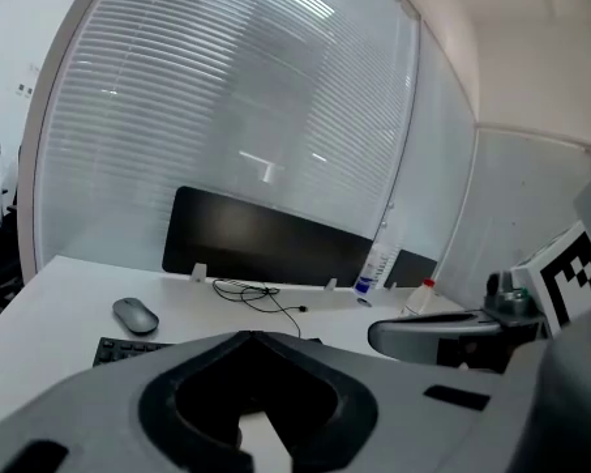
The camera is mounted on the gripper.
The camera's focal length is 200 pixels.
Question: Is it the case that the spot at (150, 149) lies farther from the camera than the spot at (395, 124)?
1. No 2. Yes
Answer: 1. No

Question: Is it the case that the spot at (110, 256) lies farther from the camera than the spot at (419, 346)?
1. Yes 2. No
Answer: 1. Yes

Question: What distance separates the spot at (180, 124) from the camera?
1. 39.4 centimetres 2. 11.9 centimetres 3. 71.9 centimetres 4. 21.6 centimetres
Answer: 1. 39.4 centimetres

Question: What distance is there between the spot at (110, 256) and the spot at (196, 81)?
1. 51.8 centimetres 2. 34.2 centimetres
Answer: 1. 51.8 centimetres

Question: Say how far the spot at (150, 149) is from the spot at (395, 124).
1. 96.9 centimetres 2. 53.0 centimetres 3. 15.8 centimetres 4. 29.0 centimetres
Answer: 1. 96.9 centimetres

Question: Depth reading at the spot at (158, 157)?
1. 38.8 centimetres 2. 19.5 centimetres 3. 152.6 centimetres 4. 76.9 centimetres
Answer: 1. 38.8 centimetres

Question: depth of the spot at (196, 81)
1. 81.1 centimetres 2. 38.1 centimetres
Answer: 2. 38.1 centimetres

